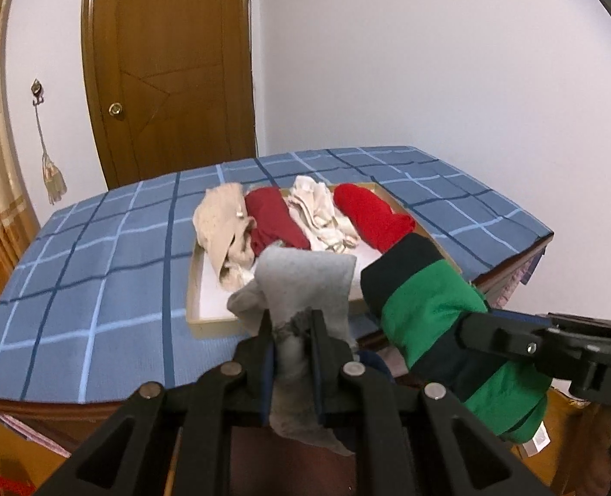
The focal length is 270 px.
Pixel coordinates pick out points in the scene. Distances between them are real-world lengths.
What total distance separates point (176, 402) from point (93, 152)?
4.429 feet

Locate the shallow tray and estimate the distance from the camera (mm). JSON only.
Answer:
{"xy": [196, 285], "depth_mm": 281}

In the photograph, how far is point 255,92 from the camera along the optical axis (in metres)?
1.34

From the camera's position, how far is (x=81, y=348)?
202 mm

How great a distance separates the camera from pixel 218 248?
0.28 meters

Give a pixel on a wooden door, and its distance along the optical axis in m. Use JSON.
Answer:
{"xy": [170, 65], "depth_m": 0.938}

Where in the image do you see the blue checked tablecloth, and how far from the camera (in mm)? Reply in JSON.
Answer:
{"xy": [84, 285], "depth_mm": 281}

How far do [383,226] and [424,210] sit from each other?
0.568 ft

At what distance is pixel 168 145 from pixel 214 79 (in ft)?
1.41

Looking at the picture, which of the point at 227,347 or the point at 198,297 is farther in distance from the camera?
the point at 198,297

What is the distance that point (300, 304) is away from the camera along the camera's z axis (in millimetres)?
111

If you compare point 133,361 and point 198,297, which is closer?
point 133,361

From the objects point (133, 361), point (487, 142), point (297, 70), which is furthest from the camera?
point (297, 70)

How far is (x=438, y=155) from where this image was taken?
781mm

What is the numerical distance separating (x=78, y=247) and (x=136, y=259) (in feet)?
0.55

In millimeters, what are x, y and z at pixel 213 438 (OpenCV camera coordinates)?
(-22, 46, 49)

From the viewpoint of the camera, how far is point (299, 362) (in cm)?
10.1

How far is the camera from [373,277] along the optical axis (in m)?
0.15

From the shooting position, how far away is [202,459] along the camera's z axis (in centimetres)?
4.2

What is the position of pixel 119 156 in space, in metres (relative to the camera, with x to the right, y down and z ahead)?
(-0.893, -0.451, 0.989)
